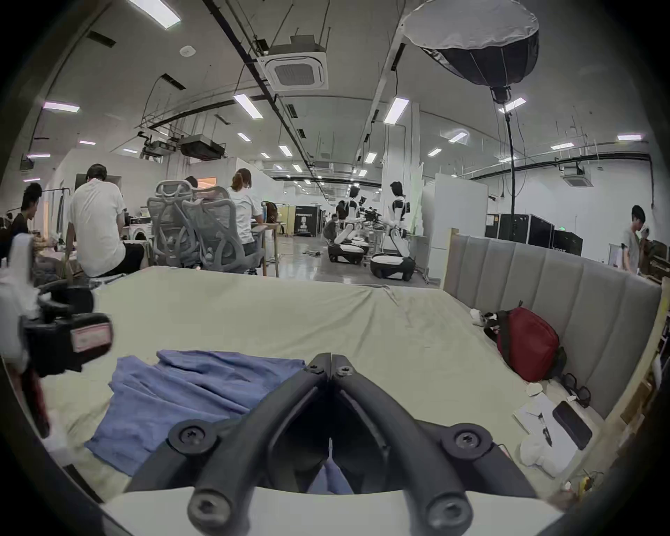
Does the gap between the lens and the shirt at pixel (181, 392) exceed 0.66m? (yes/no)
No
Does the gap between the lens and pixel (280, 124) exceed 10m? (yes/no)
No
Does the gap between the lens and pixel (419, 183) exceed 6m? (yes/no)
No
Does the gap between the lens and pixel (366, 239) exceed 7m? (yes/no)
No
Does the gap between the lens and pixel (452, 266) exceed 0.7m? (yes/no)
Yes
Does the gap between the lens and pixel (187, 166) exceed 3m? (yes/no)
Yes
